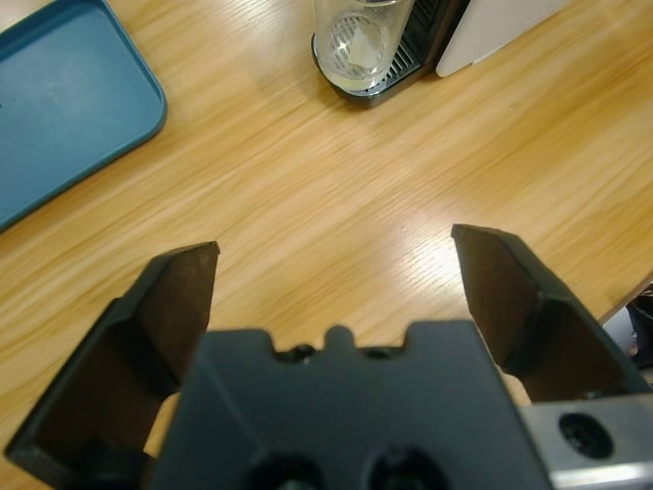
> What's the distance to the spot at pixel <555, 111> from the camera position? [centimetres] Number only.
29.8
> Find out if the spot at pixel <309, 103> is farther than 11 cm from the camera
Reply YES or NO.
YES
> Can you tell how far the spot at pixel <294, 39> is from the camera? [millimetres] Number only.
290
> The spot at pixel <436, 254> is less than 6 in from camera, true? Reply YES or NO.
NO
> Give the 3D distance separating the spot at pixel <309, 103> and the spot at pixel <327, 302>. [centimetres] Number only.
18.7
